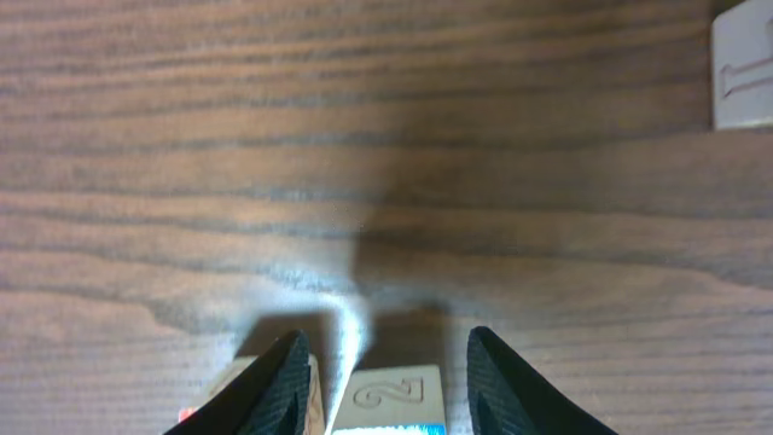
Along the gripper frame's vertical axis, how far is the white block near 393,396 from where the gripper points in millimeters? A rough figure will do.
20 millimeters down

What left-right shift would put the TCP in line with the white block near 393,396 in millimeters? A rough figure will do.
3 millimeters right

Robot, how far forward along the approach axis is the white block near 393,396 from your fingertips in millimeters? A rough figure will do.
6 millimeters

